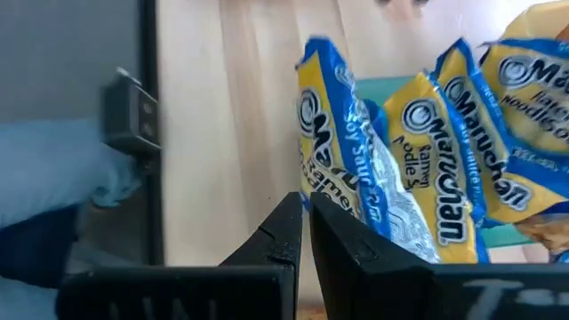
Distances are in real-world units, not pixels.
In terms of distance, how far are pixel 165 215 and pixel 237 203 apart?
62 millimetres

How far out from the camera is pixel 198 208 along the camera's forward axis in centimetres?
24.8

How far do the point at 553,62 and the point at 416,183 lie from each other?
0.382 ft

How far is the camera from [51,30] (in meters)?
1.055

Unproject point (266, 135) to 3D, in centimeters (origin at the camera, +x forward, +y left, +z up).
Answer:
(26.5, 1.6, 2.3)

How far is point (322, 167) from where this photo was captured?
157mm

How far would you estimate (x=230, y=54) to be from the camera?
0.926 ft

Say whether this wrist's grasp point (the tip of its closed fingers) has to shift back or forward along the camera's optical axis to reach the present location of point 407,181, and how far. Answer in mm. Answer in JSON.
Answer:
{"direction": "forward", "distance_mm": 64}

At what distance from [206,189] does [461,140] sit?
0.194 meters

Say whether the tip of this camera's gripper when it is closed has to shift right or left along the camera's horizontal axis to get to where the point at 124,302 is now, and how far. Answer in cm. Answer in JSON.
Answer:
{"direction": "left", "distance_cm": 3.1}

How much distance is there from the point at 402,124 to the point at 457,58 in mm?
66

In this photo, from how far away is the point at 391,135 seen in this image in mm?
180

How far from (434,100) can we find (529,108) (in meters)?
0.070

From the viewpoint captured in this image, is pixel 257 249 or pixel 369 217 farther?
pixel 369 217

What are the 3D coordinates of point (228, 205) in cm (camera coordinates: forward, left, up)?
(25.0, 4.7, -3.9)

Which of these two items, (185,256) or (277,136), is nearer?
(185,256)

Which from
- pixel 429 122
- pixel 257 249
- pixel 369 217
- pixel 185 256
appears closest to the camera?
pixel 257 249

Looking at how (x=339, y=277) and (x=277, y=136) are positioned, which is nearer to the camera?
(x=339, y=277)

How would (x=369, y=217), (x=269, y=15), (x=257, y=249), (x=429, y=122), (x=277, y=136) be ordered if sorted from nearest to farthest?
(x=257, y=249) → (x=369, y=217) → (x=429, y=122) → (x=277, y=136) → (x=269, y=15)

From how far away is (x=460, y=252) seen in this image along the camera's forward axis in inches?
6.02

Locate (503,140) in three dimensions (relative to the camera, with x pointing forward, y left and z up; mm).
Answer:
(167, -129, 12)

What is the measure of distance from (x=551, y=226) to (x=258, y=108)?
0.226 meters

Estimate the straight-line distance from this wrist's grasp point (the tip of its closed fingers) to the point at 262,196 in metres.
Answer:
0.146

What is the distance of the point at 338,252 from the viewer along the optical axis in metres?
0.076

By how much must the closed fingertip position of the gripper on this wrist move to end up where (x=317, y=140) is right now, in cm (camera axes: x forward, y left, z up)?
(4.9, -0.8, 3.0)

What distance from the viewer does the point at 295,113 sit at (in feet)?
0.887

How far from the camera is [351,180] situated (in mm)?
146
